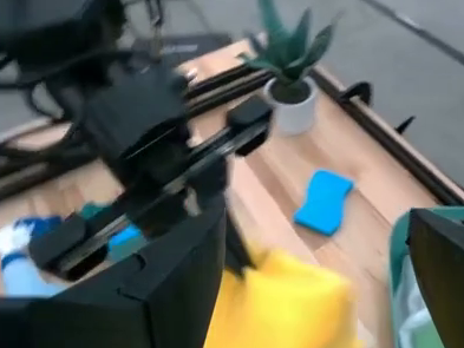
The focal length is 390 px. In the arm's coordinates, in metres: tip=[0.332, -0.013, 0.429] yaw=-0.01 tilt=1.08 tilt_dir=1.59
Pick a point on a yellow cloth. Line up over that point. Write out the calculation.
Yellow cloth: pixel (282, 312)
Where the gripper would land: below the image
Error right in the image ≈ -0.018 m
Error up in the image ≈ 0.025 m
Image right, in the arm's axes = (cos(yaw), sin(yaw)) = (cos(-0.01), sin(-0.01)) = (1.000, -0.010)
Image up, in the arm's axes = (-sin(yaw), cos(yaw)) = (0.010, 1.000)
Move = error right × image right + error up × image up = -0.018 × (1.000, -0.010) + 0.025 × (0.010, 1.000) = (-0.018, 0.025) m
Goal = tip + move = (0.332, -0.013) + (-0.018, 0.025) = (0.314, 0.012) m
Distance to move = √((-0.018)² + 0.025²) = 0.031 m
Lined up before moving (within 0.02 m)? 0.031 ≥ 0.02, so no
